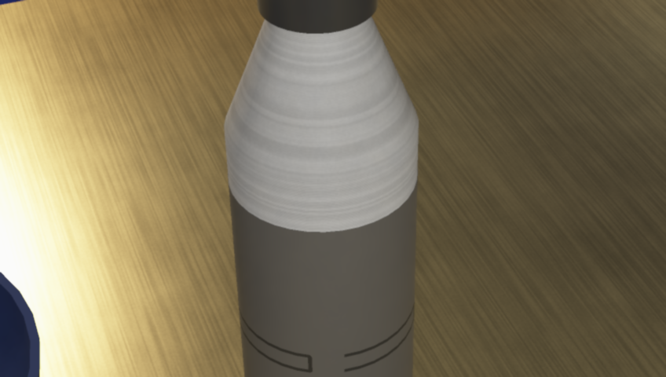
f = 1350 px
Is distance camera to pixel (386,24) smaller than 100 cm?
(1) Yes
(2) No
(1) Yes
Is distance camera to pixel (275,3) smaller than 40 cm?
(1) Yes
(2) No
(1) Yes
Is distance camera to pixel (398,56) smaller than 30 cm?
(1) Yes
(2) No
(2) No
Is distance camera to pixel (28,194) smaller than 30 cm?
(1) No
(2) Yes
(1) No
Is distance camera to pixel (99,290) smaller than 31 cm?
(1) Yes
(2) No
(2) No
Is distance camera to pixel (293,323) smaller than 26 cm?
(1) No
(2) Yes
(1) No
